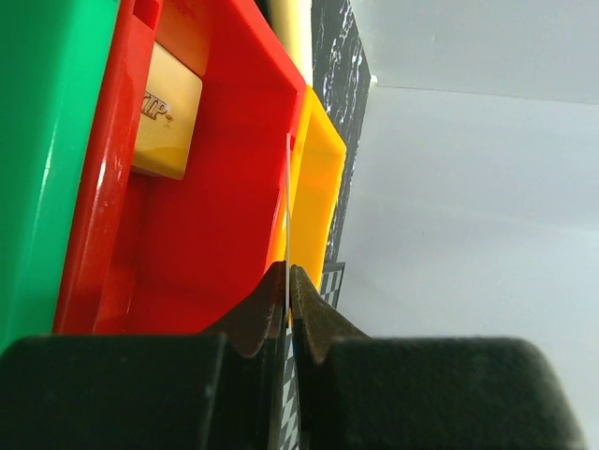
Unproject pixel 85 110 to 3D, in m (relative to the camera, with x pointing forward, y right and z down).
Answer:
(0.076, -0.044, -0.025)

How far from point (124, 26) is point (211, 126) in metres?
0.118

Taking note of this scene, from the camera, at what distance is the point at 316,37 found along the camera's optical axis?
16.25 inches

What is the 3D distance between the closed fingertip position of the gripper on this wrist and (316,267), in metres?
0.154

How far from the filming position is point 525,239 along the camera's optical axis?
0.673 metres

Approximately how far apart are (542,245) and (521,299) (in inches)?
4.18

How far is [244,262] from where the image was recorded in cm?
18.9

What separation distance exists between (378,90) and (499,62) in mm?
242

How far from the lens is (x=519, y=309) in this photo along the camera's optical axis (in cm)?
66.1

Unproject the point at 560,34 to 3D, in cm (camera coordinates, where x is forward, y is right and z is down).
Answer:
(52.5, 38.8, -28.0)

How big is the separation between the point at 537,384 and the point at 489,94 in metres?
0.837

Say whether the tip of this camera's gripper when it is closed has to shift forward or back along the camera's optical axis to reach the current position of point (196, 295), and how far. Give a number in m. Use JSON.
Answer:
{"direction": "forward", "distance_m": 0.046}

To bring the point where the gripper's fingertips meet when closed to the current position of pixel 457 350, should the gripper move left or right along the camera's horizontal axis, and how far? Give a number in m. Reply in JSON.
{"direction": "right", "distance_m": 0.017}

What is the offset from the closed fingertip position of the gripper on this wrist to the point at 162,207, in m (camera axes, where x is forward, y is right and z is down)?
(0.054, -0.071, -0.029)

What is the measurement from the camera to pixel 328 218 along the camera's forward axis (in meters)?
0.301

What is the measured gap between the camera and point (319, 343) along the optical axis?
7.0 centimetres

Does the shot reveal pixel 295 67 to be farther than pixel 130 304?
No

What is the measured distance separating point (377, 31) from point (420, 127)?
22.9 centimetres

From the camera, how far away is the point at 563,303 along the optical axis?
641 millimetres

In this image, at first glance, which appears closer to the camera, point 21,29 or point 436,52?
point 21,29

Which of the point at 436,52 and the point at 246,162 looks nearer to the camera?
the point at 246,162

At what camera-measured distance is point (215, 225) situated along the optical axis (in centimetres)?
19.5

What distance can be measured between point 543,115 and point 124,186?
82.3cm

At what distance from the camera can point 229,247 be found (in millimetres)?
192

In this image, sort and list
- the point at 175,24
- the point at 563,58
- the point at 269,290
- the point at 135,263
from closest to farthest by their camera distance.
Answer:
1. the point at 269,290
2. the point at 175,24
3. the point at 135,263
4. the point at 563,58

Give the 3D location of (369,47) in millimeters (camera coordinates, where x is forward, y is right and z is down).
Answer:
(655, 138, -324)

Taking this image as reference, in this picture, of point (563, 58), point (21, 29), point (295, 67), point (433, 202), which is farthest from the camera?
point (433, 202)
